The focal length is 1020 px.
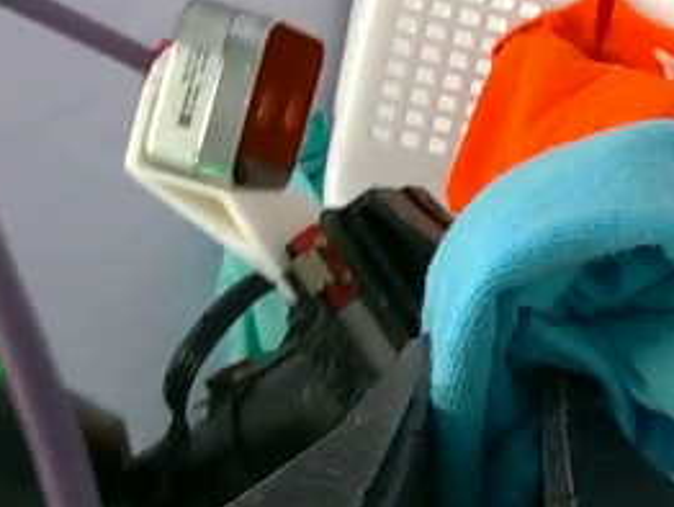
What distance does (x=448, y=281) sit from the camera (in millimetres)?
127

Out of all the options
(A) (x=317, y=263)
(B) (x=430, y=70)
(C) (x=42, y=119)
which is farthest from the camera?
(C) (x=42, y=119)

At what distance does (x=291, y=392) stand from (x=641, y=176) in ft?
0.463

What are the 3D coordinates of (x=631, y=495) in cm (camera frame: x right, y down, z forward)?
(2.6, 2.1, 8.6)

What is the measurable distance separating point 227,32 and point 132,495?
117mm

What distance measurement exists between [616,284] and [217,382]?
16.0cm

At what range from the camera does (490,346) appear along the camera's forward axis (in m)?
0.119

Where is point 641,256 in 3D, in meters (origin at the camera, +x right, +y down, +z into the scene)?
(0.037, 0.000, 0.120)

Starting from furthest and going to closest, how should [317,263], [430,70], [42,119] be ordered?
[42,119]
[430,70]
[317,263]

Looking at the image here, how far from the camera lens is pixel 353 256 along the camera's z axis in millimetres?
239

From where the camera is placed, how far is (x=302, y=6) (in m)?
0.735

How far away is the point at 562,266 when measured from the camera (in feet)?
0.382

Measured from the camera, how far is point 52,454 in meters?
0.240

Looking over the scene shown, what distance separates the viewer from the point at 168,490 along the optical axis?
0.261 metres

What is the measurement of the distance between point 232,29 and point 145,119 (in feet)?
0.099

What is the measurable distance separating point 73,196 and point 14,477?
489mm

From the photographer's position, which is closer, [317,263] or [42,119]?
[317,263]

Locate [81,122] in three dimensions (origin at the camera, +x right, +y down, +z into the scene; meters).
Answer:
(-0.162, -0.085, 0.696)

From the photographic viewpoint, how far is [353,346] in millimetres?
234

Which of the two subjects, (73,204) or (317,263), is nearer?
(317,263)

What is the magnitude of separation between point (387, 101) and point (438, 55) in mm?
34

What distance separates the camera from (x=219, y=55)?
9.89 inches
